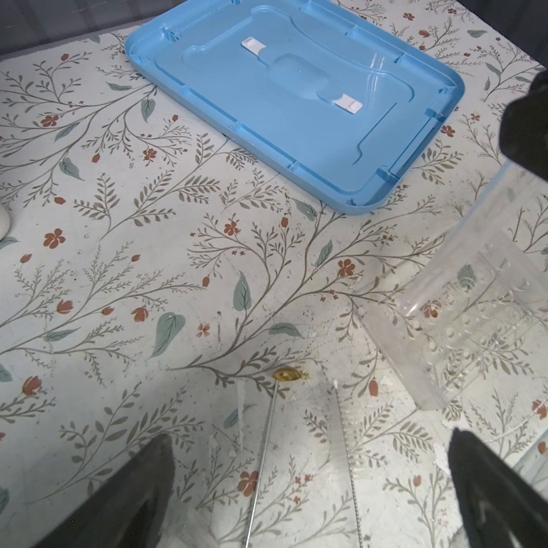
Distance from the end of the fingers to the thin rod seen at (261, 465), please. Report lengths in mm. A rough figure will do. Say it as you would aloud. One hundred twenty-six millimetres
